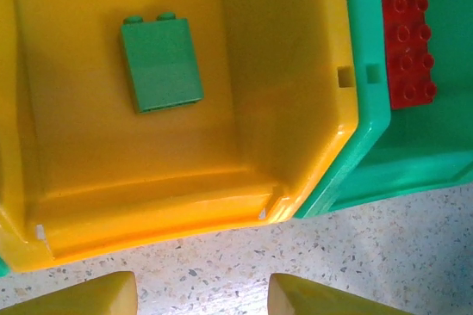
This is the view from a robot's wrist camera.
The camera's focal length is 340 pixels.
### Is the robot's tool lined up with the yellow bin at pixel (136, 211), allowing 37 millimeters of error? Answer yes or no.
yes

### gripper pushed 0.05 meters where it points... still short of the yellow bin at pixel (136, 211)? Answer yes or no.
no

